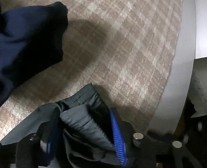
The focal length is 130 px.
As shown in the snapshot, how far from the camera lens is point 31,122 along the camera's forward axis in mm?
104

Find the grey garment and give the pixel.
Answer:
(84, 124)

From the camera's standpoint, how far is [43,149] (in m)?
0.067

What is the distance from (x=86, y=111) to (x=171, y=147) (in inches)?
2.60

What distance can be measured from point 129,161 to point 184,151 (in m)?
0.035

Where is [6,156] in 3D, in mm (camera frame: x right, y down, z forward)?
(-57, 46, 57)

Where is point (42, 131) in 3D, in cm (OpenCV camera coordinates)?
(-4.0, 3.3, 8.0)

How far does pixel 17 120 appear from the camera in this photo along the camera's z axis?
127 mm

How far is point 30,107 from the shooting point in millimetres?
136

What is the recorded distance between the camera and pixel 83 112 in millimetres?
99

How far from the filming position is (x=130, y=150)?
0.231 ft

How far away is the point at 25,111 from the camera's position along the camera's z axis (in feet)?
0.434

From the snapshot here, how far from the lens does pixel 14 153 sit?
60mm
